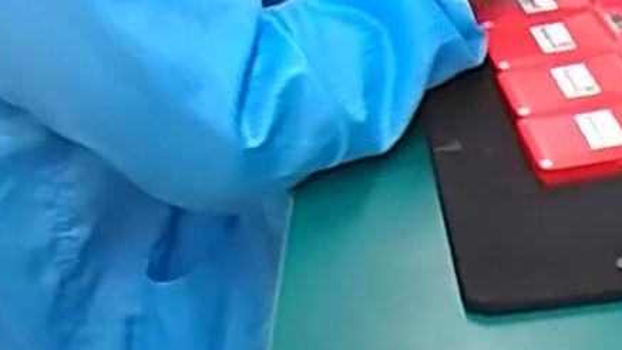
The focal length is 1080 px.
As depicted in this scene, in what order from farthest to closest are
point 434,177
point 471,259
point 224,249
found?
1. point 224,249
2. point 434,177
3. point 471,259

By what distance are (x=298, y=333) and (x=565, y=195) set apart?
0.641ft

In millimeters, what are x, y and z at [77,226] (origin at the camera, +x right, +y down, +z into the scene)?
(-185, 42, 865)

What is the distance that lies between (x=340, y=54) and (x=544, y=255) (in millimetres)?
198

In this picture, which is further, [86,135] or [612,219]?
[86,135]

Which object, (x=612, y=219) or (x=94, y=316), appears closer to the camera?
(x=612, y=219)

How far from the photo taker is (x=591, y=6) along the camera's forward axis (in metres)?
0.862

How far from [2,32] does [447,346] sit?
0.360 meters

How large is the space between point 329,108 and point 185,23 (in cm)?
10.8

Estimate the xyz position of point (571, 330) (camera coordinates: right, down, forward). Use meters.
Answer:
(0.150, 0.090, 0.611)

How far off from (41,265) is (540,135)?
0.401 meters

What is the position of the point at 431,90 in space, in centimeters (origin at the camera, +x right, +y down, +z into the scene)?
(8.8, -6.2, 78.8)

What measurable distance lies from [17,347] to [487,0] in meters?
0.485

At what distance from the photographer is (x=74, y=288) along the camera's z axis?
88.7 centimetres

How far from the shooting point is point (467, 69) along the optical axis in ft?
2.647

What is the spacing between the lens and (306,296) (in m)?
0.658

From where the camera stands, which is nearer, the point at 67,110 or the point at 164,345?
the point at 67,110

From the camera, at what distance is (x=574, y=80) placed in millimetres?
771

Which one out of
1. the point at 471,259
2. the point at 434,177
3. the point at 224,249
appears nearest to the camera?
the point at 471,259

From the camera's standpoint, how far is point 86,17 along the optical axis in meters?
0.678

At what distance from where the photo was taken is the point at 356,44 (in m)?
0.732

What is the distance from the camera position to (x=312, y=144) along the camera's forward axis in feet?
2.336

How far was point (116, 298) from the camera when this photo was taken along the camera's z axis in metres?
0.906
